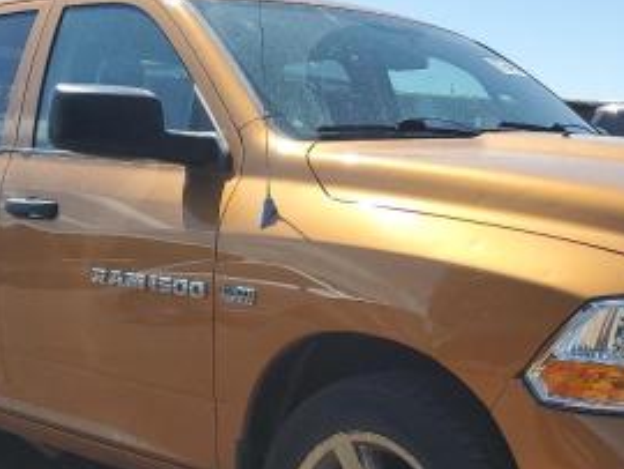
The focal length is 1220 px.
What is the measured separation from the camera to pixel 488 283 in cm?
277

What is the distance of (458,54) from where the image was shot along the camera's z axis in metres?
4.56

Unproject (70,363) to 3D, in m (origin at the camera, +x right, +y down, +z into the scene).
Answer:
(-0.78, 0.42, 3.94)

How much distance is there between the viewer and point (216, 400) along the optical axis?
3443mm

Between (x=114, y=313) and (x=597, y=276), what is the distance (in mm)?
1644

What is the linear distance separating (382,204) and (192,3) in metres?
1.22

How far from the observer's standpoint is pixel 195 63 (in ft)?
12.4

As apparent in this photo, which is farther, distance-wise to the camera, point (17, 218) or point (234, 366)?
point (17, 218)

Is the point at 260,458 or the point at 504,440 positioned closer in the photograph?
the point at 504,440

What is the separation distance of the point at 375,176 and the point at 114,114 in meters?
0.73

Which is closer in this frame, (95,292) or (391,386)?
(391,386)

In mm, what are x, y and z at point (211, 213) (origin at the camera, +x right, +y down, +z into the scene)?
(-284, -57, 3487)

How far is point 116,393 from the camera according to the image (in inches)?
149

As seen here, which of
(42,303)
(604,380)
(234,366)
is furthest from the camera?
(42,303)

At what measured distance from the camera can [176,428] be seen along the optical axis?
3599 mm

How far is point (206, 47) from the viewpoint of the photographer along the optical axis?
12.4 feet

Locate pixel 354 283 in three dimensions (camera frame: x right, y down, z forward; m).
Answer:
(0.11, 0.12, 3.04)

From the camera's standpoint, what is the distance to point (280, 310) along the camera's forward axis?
3221mm

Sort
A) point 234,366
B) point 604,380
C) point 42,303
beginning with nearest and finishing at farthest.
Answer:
1. point 604,380
2. point 234,366
3. point 42,303

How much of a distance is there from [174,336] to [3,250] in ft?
3.07

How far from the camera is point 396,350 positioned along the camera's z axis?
10.2ft

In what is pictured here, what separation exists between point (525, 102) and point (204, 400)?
1.69 m

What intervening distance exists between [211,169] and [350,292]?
718 millimetres
